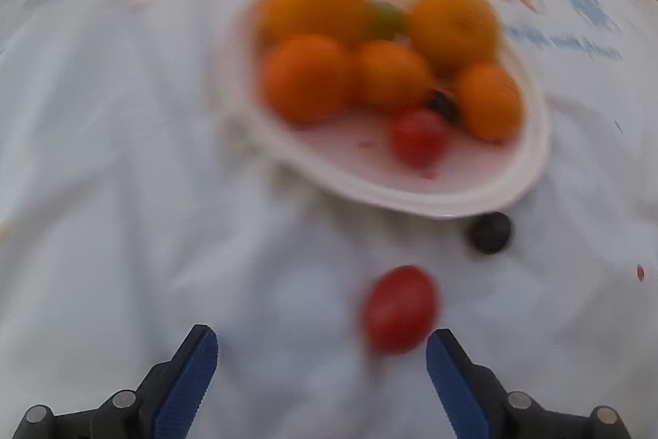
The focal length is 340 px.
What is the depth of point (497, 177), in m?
0.156
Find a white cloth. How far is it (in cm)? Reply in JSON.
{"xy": [90, 211], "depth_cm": 12.2}
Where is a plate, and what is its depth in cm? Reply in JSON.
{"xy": [344, 154], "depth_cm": 16.0}
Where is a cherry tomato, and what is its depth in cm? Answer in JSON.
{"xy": [398, 314], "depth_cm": 12.5}
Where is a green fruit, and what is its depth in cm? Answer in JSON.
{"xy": [386, 19], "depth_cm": 16.8}
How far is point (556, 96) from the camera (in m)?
0.188
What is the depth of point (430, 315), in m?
0.127
